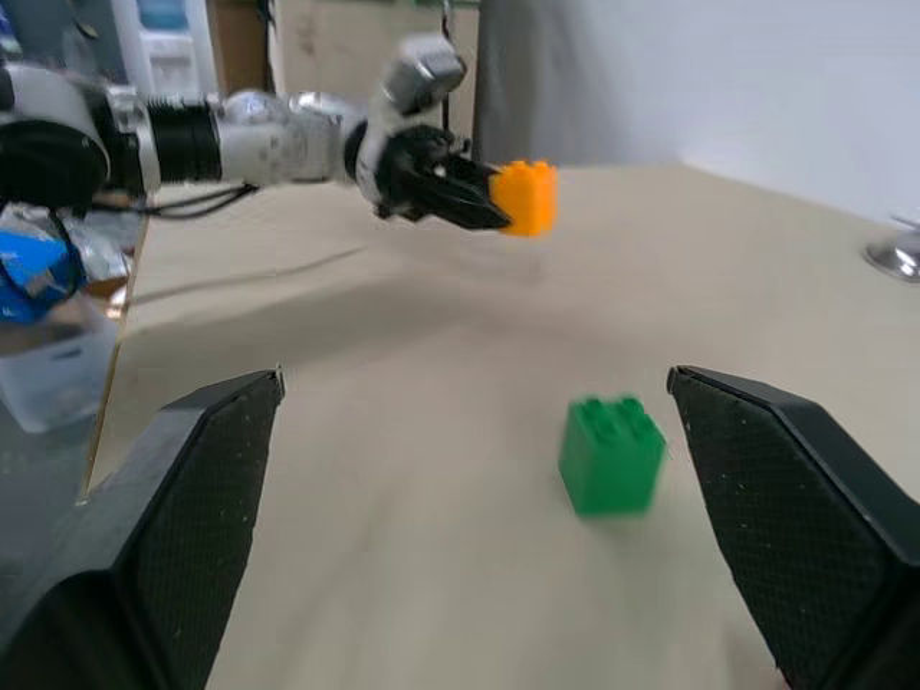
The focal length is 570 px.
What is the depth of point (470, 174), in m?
0.387
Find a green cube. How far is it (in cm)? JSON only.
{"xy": [611, 456], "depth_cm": 21.7}
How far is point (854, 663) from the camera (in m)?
0.060
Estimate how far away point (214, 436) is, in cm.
7.4
